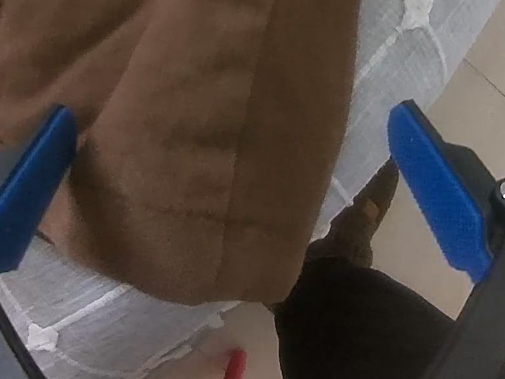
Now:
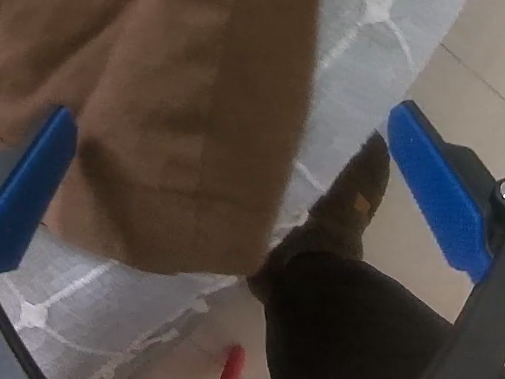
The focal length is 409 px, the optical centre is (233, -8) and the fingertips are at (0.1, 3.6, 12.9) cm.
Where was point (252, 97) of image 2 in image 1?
[291, 108]
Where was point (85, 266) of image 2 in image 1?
[97, 290]
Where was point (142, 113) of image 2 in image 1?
[166, 123]
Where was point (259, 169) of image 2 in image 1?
[296, 188]
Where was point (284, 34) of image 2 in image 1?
[325, 40]
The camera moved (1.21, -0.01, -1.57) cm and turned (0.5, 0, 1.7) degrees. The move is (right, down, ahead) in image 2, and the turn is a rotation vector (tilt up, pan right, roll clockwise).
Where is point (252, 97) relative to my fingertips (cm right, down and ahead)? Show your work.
Match in image 1: (291, 108)
Lens distortion: small
Corrected for the turn = (291, 108) rotated by (-0.5, 0, -1.7) degrees = (295, 110)
Shift in x = 295 - 252 = 43 px
Pixels from centre = 295 - 233 = 62 px
Depth = (focal length * move right - pixels from centre * move ahead) / shift = (409 * 1.21 - 62 * (-1.57)) / 43 = (494.89 - (-97.34)) / 43 = 592.23 / 43 = 13.8 cm
Right of the camera = (x - centre x) * depth / focal length = (252 - 233) * 13.8 / 409 = 0.6 cm
Down from the camera = (y - centre y) * depth / focal length = (97 - (-8)) * 13.8 / 409 = 3.5 cm
Offset = (right, down, depth) - fingertips = (0.6, 3.5, 13.8) - (0.1, 3.6, 12.9) = (0.5, -0.1, 0.9) cm
Between the fingers? maybe
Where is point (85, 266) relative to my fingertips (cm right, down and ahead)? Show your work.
Match in image 1: (97, 290)
Lens distortion: too large to triangulate
Depth by eye ≈ 15.1 cm
Right of the camera ≈ -7.0 cm
Down from the camera ≈ 12.9 cm
Offset = (right, down, depth) - fingertips = (-7.0, 12.9, 15.1) - (0.1, 3.6, 12.9) = (-7.1, 9.3, 2.2) cm
Between the fingers? no
